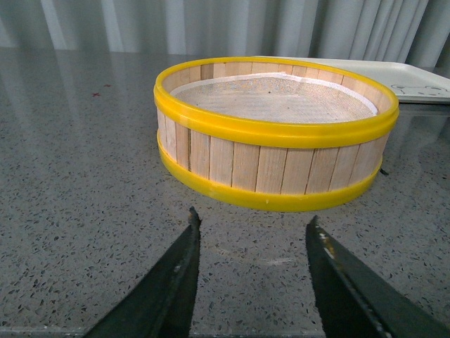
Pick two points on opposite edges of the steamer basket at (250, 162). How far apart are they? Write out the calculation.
Physical span ≈ 17.7 cm
Edges: (158, 122), (384, 146)
Span in pixels = √((384 − 158)² + (146 − 122)²) = 227 px
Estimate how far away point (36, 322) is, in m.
0.129
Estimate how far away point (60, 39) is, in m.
0.676
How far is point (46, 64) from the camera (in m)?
0.564
